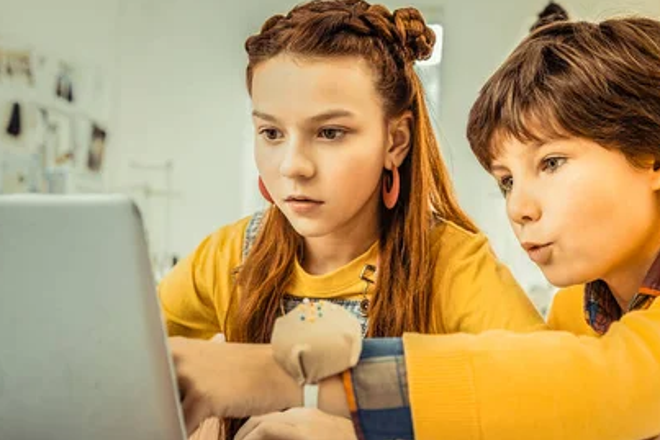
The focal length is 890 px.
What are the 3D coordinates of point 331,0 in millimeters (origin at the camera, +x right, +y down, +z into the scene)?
(3, -291, 1204)

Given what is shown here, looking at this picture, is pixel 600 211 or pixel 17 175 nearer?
pixel 600 211

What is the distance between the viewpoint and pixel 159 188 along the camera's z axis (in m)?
3.18

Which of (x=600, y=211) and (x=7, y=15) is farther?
(x=7, y=15)

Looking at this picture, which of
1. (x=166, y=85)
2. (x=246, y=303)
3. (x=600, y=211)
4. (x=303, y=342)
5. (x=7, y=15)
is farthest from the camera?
(x=166, y=85)

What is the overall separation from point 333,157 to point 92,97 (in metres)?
2.07

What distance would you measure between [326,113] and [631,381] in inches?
23.6

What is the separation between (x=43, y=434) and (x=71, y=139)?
242cm

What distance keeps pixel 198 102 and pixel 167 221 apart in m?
0.43

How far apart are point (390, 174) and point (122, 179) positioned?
2.08m

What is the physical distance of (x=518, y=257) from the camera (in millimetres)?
2899

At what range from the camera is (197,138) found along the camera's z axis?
315cm

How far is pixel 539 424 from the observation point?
56 centimetres

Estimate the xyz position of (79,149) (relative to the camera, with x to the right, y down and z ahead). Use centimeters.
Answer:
(-80, -22, 292)

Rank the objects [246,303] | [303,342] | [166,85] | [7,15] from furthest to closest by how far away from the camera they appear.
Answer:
[166,85], [7,15], [246,303], [303,342]

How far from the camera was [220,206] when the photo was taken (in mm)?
3162

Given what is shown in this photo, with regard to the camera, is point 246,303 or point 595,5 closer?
point 246,303

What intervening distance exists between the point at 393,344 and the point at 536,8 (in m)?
2.55

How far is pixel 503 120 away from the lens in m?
0.90

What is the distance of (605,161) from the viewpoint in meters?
0.85

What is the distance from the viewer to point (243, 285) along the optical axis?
122 cm

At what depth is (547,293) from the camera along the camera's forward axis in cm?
273

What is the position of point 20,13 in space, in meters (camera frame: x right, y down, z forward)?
(-0.90, -0.60, 2.68)
